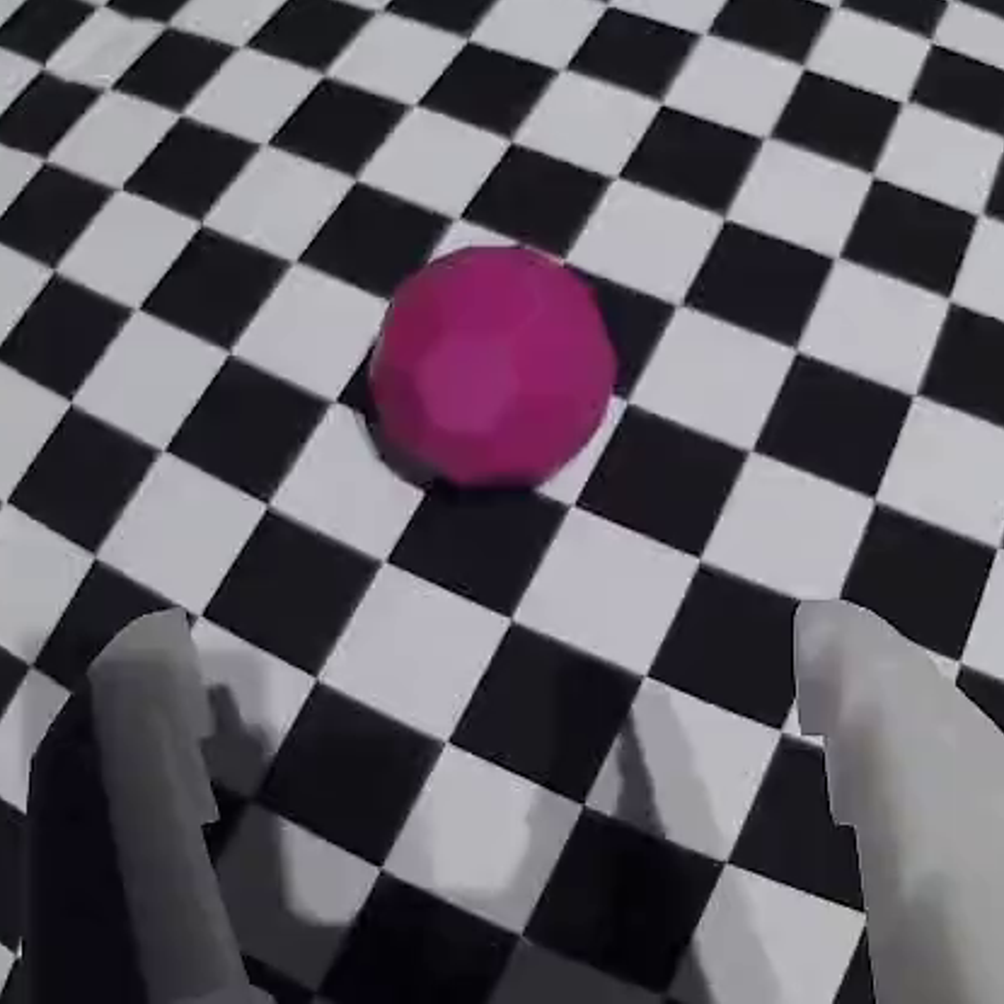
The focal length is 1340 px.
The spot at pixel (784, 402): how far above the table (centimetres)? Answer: 0.0
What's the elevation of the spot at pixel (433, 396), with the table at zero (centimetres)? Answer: 2.5
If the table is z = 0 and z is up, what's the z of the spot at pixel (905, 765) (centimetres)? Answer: 8.3
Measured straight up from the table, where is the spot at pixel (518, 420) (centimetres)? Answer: 2.3
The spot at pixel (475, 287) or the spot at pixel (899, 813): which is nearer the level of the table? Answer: spot at pixel (475, 287)
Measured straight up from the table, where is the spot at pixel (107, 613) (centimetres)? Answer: 0.0
